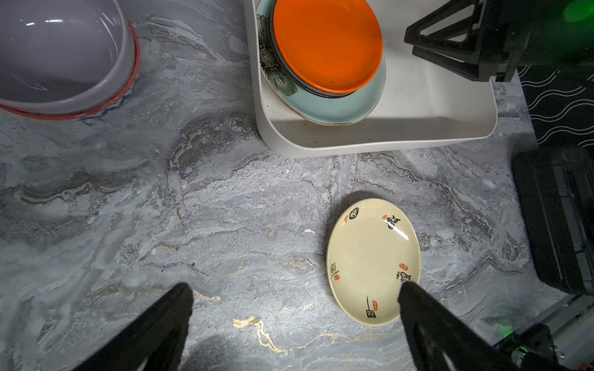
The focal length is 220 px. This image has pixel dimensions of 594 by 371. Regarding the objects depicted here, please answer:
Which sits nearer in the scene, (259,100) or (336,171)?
(259,100)

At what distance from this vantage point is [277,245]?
0.276 m

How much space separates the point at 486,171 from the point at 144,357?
1.803 feet

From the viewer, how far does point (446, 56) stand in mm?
234

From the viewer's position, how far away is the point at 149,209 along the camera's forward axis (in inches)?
9.25

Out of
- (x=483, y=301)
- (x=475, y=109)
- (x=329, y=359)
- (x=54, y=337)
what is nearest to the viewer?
(x=54, y=337)

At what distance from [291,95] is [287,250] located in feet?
0.601

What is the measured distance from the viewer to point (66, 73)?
20.6cm

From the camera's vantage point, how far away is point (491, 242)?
0.404 m

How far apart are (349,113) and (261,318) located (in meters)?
0.264

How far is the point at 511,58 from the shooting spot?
0.190m

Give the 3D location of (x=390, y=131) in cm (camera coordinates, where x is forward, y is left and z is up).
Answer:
(35.1, -15.3, 8.4)

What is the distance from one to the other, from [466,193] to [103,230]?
20.94 inches

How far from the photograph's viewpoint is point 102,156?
225mm

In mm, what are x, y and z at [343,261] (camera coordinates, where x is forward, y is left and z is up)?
(300, -63, -95)

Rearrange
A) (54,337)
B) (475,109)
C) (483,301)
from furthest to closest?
(483,301) > (475,109) > (54,337)

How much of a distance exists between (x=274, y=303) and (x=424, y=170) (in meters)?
0.304

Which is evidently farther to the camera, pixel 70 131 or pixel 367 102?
pixel 367 102

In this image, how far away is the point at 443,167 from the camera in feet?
1.264

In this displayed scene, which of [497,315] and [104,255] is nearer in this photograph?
[104,255]

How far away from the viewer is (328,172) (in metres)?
0.310

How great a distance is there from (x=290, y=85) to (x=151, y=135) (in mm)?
173

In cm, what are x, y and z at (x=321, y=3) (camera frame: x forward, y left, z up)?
(27.5, -3.3, 22.5)
